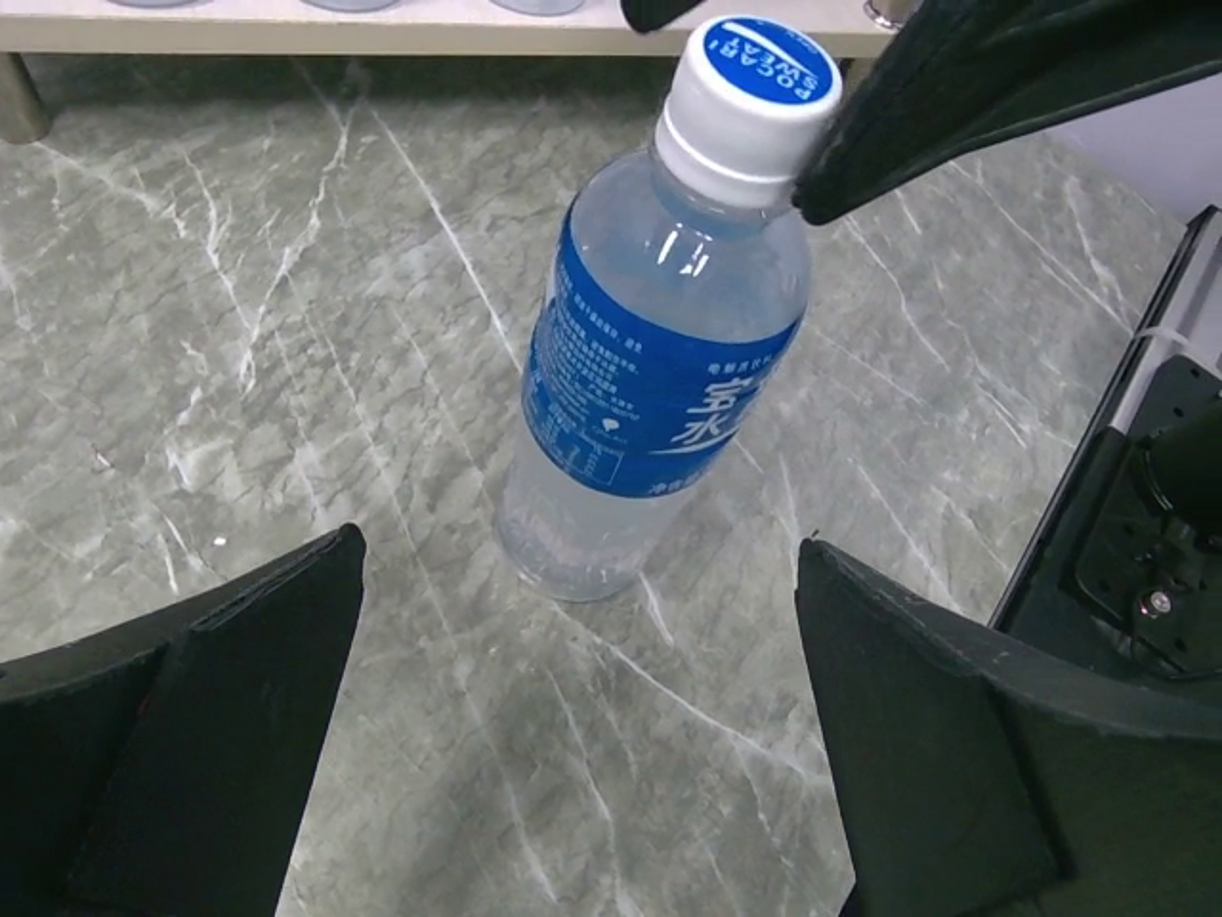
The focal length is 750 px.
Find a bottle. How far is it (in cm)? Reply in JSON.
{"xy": [676, 295], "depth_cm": 15.4}
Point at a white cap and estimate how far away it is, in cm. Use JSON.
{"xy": [753, 100], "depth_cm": 12.6}
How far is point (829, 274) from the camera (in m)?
0.417
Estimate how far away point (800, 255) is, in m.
0.169
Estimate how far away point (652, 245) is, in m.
0.153
